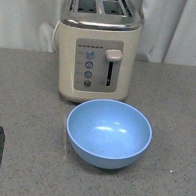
Please find the distance between the blue bowl near x=109, y=133 and the gripper's fingertips. (in inches) Round it. -> Distance from the claw tips to the blue bowl near x=109, y=133 is estimated at 14 inches.
